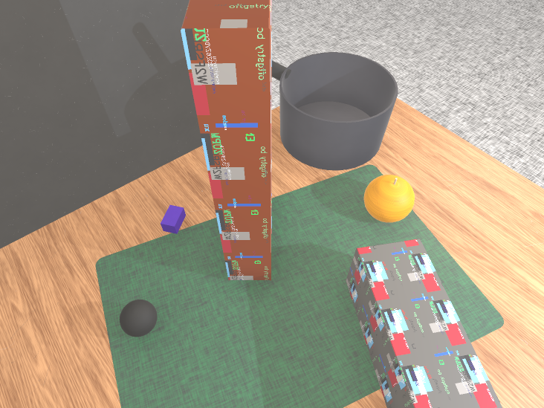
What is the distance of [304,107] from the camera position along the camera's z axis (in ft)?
2.218

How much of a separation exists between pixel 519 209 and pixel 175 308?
478mm

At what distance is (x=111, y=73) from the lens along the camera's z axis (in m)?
0.732

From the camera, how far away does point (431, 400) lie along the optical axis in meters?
0.327

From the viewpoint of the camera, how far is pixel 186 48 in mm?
235

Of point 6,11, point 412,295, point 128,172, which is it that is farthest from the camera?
point 128,172

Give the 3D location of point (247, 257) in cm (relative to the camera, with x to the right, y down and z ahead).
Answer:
(-2.8, 6.0, 43.3)

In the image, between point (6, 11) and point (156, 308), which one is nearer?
point (156, 308)

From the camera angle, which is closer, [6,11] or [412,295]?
[412,295]

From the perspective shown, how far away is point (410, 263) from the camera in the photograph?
40.5 cm

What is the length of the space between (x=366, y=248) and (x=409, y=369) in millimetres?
124

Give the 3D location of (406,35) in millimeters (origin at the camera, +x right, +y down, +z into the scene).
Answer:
(873, -1100, 2548)

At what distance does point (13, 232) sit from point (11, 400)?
1.725ft

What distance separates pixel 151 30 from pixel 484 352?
0.735 metres

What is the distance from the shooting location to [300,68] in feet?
2.021

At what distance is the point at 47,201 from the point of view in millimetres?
821

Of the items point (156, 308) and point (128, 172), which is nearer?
point (156, 308)

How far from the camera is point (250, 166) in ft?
1.039

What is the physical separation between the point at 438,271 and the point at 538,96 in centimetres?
218.7

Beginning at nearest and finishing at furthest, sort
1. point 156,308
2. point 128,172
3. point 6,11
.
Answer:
point 156,308 → point 6,11 → point 128,172

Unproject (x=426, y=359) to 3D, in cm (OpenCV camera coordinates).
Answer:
(13.7, 13.7, 34.7)

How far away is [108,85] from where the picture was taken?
0.743 meters

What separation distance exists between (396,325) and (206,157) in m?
0.233
